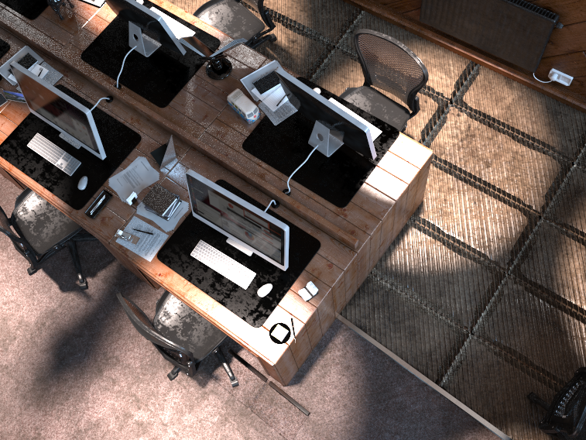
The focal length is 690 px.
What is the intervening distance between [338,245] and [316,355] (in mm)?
929

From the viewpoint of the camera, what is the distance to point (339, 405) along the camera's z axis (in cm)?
464

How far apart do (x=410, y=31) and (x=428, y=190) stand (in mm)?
1471

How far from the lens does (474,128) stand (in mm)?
5397

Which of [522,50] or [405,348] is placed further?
[522,50]

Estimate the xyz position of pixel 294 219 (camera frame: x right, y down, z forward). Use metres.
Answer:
(0.01, 0.00, 4.41)

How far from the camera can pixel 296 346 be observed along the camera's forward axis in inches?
168

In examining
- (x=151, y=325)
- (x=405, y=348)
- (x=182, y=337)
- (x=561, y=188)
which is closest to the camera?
(x=151, y=325)

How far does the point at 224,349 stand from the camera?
15.9ft

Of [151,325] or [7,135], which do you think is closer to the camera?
[151,325]

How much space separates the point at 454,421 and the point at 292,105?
2.38 m

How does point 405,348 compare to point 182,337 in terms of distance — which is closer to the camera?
point 182,337

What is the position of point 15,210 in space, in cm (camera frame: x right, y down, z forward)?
(-201, -7, 491)

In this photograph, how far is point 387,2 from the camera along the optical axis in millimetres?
5777

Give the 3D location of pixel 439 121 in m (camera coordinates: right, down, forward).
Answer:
(1.15, -0.77, 5.46)

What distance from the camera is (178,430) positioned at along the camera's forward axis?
4663 mm

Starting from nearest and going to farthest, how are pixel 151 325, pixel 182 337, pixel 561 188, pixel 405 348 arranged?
pixel 151 325 → pixel 182 337 → pixel 405 348 → pixel 561 188

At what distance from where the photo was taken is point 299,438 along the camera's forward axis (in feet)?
15.0

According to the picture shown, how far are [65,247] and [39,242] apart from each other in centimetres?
47

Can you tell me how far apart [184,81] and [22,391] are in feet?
8.25

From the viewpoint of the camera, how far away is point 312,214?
431cm

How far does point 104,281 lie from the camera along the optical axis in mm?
5143

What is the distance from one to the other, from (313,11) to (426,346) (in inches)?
120
